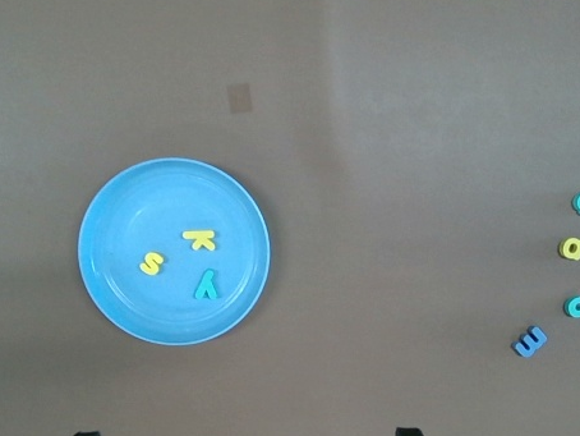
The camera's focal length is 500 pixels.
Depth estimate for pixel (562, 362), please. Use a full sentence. Pixel (562, 362) lies at roughly 59.8 cm from the camera.
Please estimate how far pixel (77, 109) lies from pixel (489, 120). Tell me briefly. Straight-line distance, pixel (77, 109) to pixel (489, 120): 44.8 cm.
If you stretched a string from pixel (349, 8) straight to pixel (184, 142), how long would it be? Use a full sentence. The 3D distance between pixel (349, 8) and pixel (184, 142) comes to 22.5 cm.
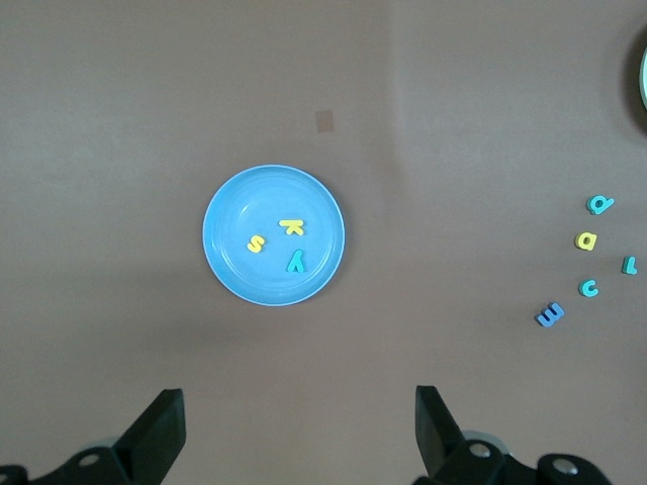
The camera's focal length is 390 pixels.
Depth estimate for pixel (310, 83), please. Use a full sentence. Pixel (310, 83) lies at roughly 54.5 cm from the camera.
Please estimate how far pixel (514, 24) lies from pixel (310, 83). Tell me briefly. Straight-line distance, pixel (514, 24) to pixel (310, 83): 29.2 cm.
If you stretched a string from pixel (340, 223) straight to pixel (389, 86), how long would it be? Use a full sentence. The 3D distance between pixel (340, 223) and pixel (389, 86) comes to 20.5 cm.
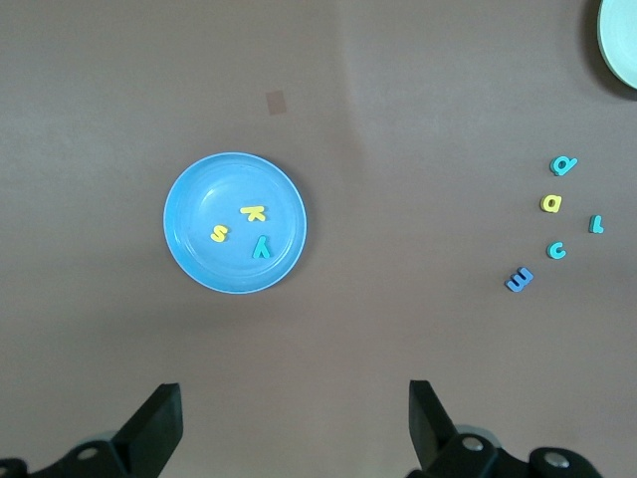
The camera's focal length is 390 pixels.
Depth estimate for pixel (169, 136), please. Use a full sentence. Pixel (169, 136) lies at roughly 53.6 cm from the camera.
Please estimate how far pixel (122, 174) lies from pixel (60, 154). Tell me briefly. Straight-line distance, pixel (122, 174) to pixel (60, 154): 9.0 cm.
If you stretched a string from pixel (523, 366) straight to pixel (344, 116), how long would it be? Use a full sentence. The 3D distance between pixel (523, 366) and pixel (344, 116) comes to 48.0 cm.
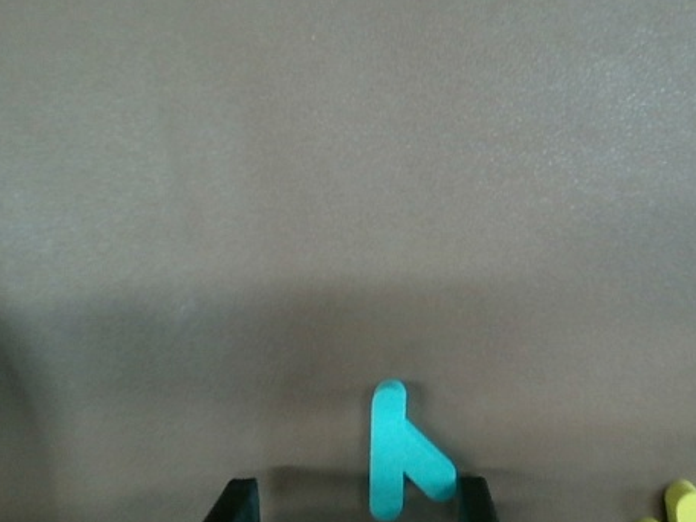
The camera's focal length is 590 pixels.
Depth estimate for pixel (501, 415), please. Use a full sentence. Pixel (501, 415) lies at roughly 15.1 cm from the camera.
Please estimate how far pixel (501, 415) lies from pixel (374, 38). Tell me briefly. Straight-line distance, pixel (501, 415) to pixel (374, 38): 10.2 cm.
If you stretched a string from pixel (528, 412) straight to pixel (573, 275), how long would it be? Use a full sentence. The 3D distance between pixel (528, 412) and pixel (573, 275) comes to 3.8 cm.
